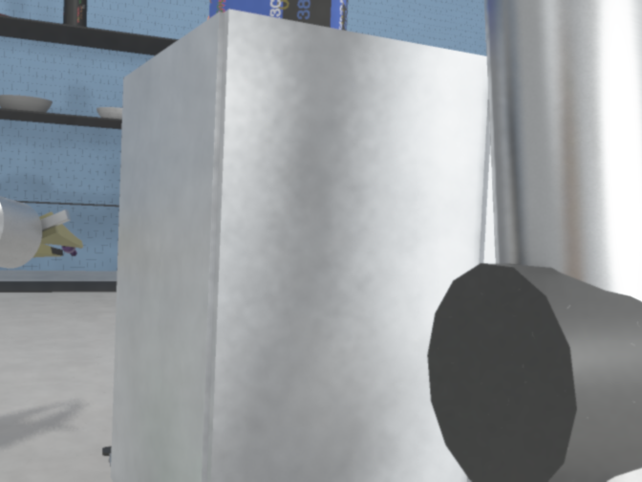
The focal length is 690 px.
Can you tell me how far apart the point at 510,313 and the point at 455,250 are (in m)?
0.222

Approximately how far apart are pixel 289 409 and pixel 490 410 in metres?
0.183

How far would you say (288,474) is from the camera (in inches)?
17.53

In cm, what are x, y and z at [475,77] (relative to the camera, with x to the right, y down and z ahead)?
(11.0, -11.7, 49.8)

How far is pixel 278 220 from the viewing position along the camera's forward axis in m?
0.432

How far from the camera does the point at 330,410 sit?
457mm

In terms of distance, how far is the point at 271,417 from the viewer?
0.437m

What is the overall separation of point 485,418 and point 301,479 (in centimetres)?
19.6

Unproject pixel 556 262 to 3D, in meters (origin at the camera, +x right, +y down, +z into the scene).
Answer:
(0.096, 0.009, 0.285)

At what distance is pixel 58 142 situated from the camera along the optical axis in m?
2.557

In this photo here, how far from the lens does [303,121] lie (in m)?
0.436

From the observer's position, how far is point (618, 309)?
0.271 meters

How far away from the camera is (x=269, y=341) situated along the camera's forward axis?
1.423 feet

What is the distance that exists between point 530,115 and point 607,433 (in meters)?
0.131

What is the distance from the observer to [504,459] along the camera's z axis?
28.0cm

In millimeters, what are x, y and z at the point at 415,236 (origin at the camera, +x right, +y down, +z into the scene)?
(65, -3, 481)

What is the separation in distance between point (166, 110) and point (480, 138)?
230 mm
